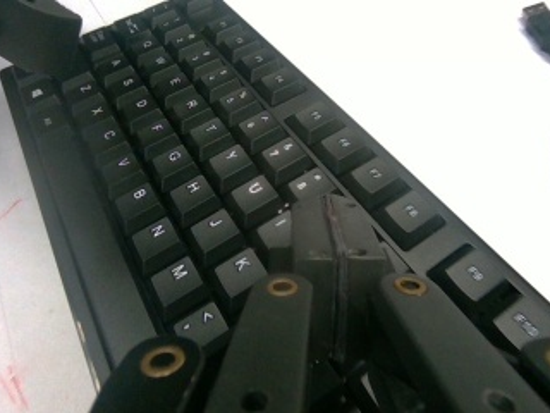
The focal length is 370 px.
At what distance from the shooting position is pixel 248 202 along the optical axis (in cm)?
13.6

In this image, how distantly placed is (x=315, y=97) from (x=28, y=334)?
0.15 metres

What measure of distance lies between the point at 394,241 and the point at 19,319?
0.14 meters

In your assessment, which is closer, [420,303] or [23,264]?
[420,303]

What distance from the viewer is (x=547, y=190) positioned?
155mm

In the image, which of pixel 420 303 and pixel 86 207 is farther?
pixel 86 207

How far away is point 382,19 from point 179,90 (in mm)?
137

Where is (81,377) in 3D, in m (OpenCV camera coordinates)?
(-0.066, 0.058, 0.129)

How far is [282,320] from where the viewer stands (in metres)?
0.06

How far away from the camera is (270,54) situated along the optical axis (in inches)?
7.14

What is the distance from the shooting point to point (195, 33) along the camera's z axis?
0.653ft

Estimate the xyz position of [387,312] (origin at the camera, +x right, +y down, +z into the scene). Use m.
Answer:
(0.020, 0.019, 0.065)

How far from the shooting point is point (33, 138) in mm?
172

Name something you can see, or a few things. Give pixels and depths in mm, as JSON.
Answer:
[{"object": "small rectangular plug", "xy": [545, 26], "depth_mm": 202}]

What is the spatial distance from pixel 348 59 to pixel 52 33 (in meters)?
0.15

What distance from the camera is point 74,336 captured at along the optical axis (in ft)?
0.45

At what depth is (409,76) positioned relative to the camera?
0.20 meters

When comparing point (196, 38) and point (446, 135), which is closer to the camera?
point (446, 135)
